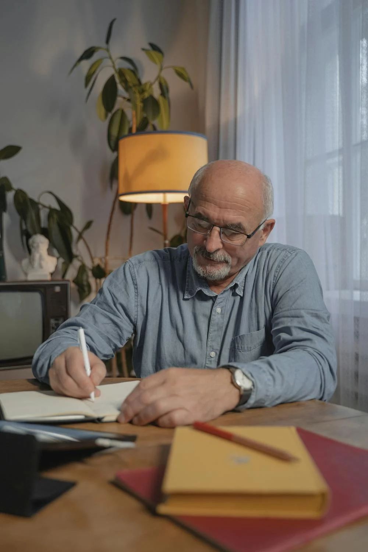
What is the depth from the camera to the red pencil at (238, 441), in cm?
60.3
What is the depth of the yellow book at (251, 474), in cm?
50.2
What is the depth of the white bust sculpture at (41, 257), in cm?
275.2
